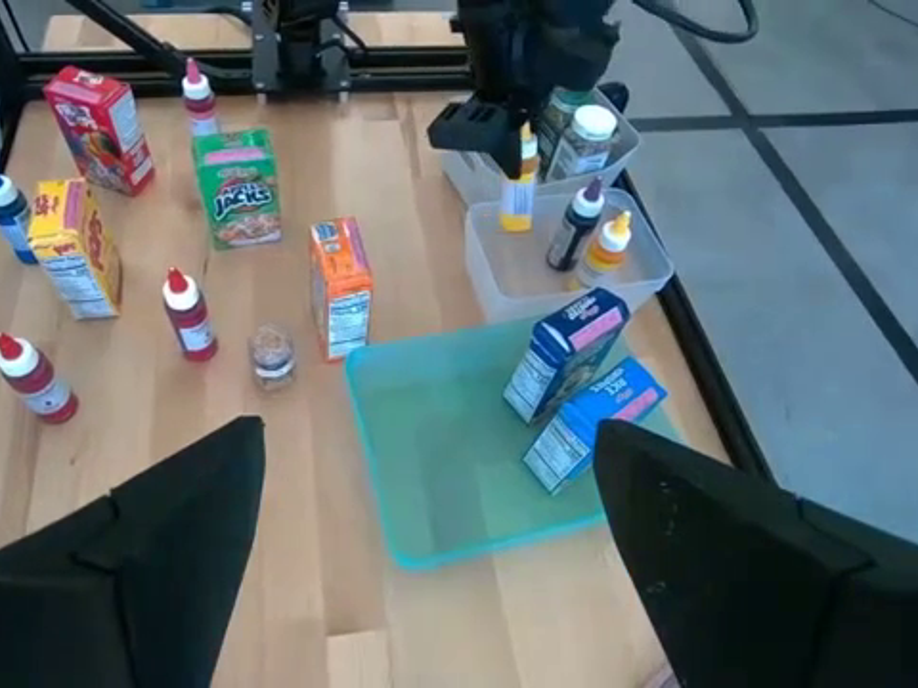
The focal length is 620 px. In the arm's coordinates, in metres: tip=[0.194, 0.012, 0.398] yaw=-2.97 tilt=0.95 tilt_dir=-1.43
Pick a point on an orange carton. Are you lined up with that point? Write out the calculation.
Orange carton: at (339, 260)
Spot straight below the gripper: (369, 678)
Gap right in the picture: about -0.032 m
Gap up in the picture: about 0.292 m
Picture right, in the arm's axes = (cos(yaw), sin(yaw)) = (cos(-2.97), sin(-2.97)) = (-0.985, -0.171)
Picture up, in the arm's axes = (-sin(yaw), cos(yaw)) = (0.171, -0.985)
Move = gap right * picture right + gap up * picture up = -0.032 * (-0.985, -0.171) + 0.292 * (0.171, -0.985) = (0.081, -0.282) m
Target = tip + move = (0.194, 0.012) + (0.081, -0.282) = (0.275, -0.270) m
Length of the move = sqrt(0.081^2 + (-0.282)^2) = 0.293 m
Lined up (within 0.02 m)? 0.293 >= 0.02, so no
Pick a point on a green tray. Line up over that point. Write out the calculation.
Green tray: at (463, 499)
Spot straight below the gripper: (369, 678)
Gap right in the picture: about 0.080 m
Gap up in the picture: about 0.137 m
Picture right, in the arm's axes = (cos(yaw), sin(yaw)) = (cos(-2.97), sin(-2.97)) = (-0.985, -0.171)
Picture up, in the arm's axes = (-sin(yaw), cos(yaw)) = (0.171, -0.985)
Move = gap right * picture right + gap up * picture up = 0.080 * (-0.985, -0.171) + 0.137 * (0.171, -0.985) = (-0.055, -0.149) m
Target = tip + move = (0.194, 0.012) + (-0.055, -0.149) = (0.139, -0.137) m
Length of the move = sqrt((-0.055)^2 + (-0.149)^2) = 0.159 m
Lined up to begin with (within 0.02 m)? 0.159 >= 0.02, so no
